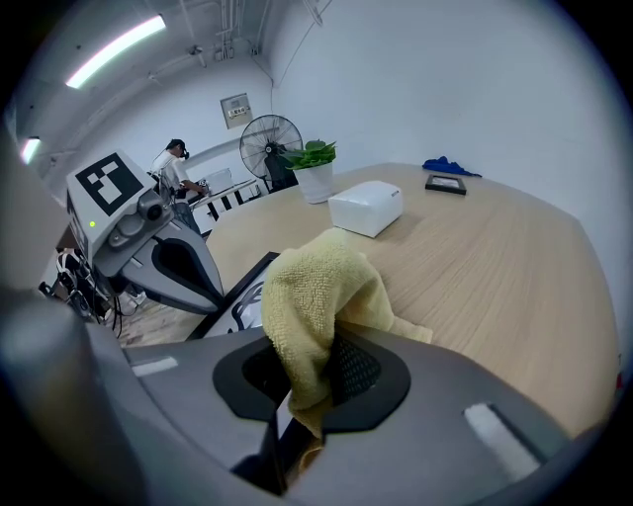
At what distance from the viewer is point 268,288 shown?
83mm

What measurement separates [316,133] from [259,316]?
1897mm

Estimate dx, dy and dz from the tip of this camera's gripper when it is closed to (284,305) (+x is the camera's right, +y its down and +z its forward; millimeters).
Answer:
(-11, -22, -31)

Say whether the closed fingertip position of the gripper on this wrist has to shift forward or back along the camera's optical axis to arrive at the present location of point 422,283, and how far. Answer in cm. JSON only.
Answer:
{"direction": "forward", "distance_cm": 2.9}

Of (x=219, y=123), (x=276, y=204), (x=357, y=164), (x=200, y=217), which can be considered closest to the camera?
(x=276, y=204)

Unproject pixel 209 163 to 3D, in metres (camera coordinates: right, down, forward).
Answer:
(-1.881, -1.463, 2.047)

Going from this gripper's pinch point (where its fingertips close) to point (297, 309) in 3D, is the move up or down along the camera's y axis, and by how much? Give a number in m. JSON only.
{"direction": "up", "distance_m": 0.019}

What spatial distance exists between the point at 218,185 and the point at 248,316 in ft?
6.242

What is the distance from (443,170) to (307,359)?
0.821m

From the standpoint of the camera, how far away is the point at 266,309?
7.7cm

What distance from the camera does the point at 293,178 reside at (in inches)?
87.08

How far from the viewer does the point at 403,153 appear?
720 millimetres

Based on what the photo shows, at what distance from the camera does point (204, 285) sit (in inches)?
5.28

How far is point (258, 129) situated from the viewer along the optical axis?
1611mm

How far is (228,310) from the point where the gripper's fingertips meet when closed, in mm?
104

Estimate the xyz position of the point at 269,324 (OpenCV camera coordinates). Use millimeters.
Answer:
(-26, 41, 73)

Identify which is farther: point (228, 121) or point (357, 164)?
point (228, 121)

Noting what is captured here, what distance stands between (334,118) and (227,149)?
206.4 cm

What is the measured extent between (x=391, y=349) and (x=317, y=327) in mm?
40

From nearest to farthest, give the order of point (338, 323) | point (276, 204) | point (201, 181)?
1. point (338, 323)
2. point (276, 204)
3. point (201, 181)

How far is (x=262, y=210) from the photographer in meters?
0.455

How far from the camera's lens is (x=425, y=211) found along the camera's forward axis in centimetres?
25.1

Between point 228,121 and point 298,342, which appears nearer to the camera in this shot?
point 298,342

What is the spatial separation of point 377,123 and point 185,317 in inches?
48.02

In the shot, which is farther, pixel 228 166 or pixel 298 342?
pixel 228 166

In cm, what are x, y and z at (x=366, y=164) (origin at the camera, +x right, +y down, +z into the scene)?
(38.1, -64.6, 104.0)

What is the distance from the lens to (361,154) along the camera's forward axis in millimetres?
1034
